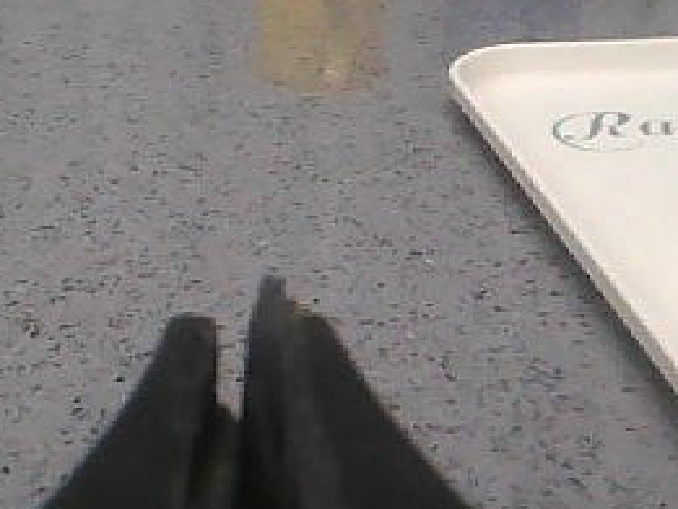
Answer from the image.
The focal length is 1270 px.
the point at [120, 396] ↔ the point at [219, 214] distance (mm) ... 91
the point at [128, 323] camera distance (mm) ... 306
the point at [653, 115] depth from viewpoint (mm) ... 436
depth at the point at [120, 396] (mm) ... 280
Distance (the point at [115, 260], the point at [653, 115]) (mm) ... 201
